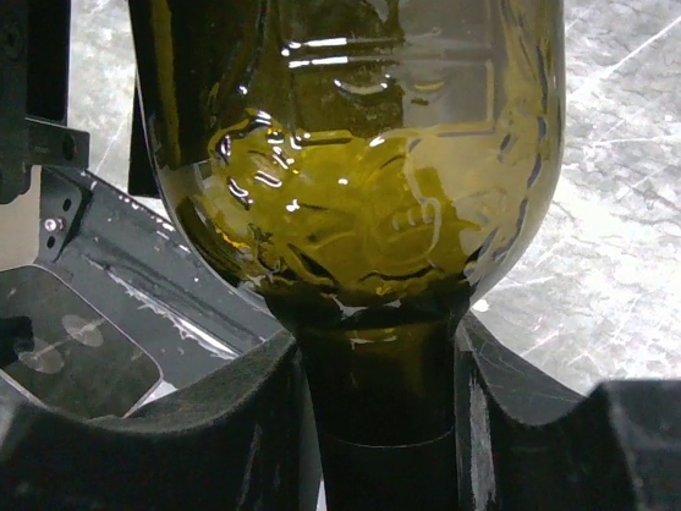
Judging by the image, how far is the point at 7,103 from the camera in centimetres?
9.7

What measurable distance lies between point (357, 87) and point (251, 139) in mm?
21

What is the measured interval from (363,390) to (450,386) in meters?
0.02

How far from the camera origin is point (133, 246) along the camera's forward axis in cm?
45.1

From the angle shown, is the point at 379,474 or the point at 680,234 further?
the point at 680,234

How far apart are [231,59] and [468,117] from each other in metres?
0.04

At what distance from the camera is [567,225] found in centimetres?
35.5

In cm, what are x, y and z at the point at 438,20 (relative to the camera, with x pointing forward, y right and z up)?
(8.7, 1.7, 4.0)

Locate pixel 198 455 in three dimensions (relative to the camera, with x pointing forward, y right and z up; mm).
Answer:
(60, -15, -21)

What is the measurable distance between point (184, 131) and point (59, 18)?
0.05 meters

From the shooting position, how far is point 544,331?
370 millimetres

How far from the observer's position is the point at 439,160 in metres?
0.09

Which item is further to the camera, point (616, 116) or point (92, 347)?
point (616, 116)

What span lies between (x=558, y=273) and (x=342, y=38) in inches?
12.55

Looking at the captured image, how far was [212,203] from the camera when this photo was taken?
0.334 ft

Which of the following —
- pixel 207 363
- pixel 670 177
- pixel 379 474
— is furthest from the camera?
pixel 207 363

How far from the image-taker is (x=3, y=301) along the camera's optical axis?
120 millimetres

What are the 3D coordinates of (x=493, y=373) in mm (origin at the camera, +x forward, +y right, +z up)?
(87, 26, -20)

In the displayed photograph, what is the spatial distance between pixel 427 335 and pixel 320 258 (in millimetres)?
29

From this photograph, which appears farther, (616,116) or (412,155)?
(616,116)

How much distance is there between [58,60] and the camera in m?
0.13

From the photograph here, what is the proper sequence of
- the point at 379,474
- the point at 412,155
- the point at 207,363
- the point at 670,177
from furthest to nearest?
the point at 207,363
the point at 670,177
the point at 379,474
the point at 412,155

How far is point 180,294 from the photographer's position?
0.45 meters
